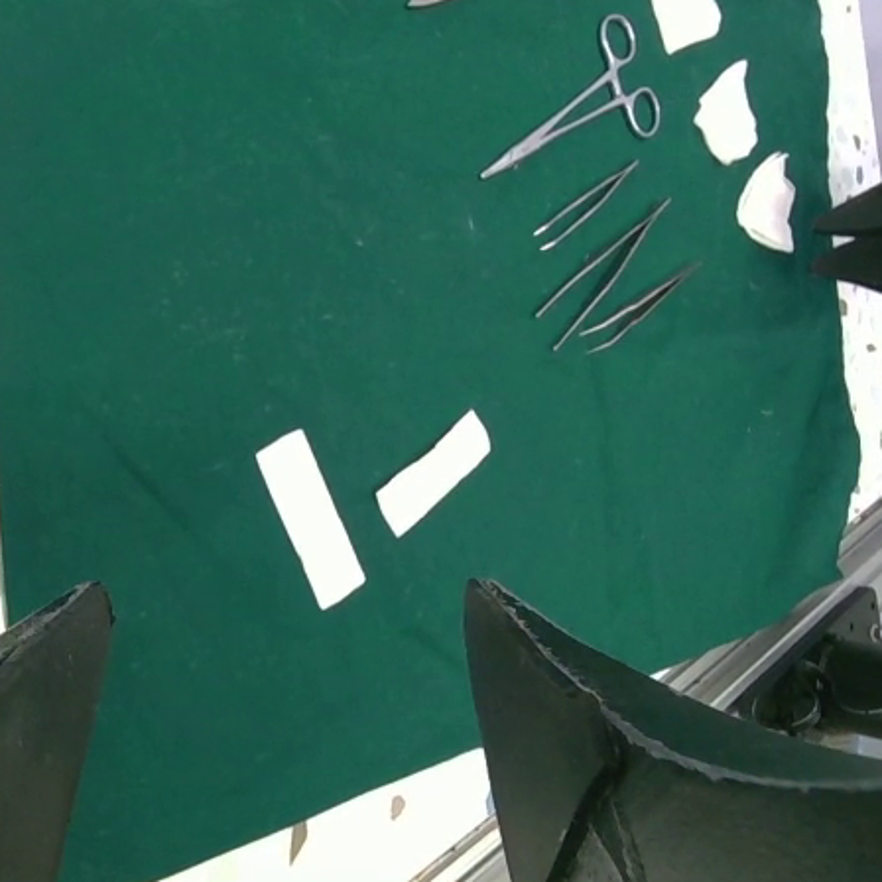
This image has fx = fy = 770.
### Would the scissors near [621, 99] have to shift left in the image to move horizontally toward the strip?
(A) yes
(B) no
A

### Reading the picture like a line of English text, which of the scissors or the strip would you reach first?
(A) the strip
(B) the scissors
A

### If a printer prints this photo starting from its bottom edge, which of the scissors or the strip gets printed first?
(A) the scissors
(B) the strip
B

